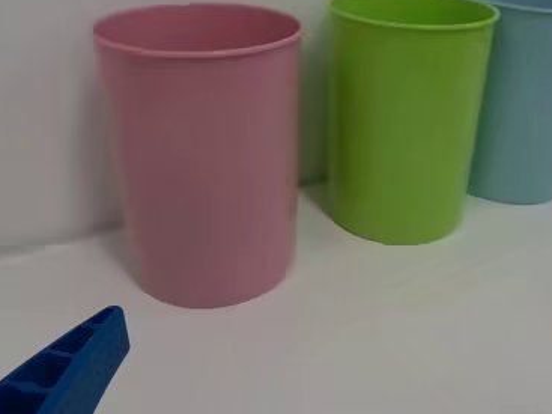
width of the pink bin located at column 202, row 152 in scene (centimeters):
15
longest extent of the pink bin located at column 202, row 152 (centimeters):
27
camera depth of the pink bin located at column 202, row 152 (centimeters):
44
